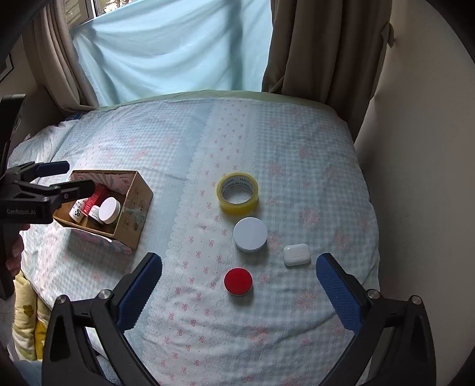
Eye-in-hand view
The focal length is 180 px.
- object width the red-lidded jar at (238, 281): 5.3 cm
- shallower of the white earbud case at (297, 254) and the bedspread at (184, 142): the white earbud case
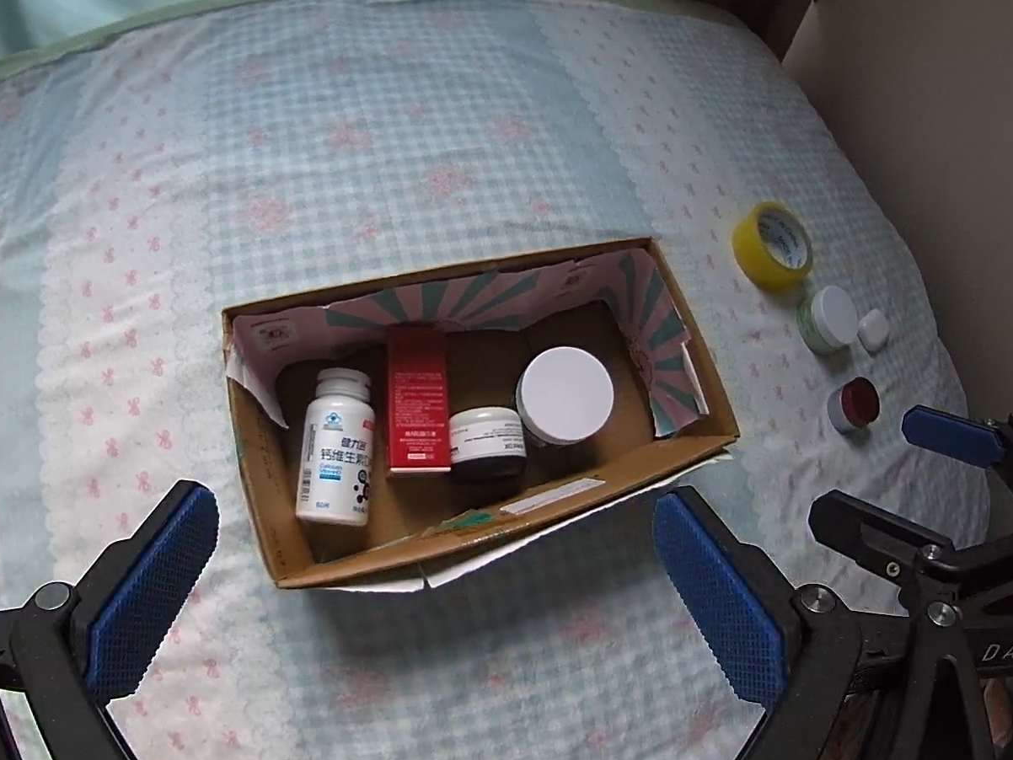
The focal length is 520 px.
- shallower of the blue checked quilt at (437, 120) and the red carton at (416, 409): the red carton
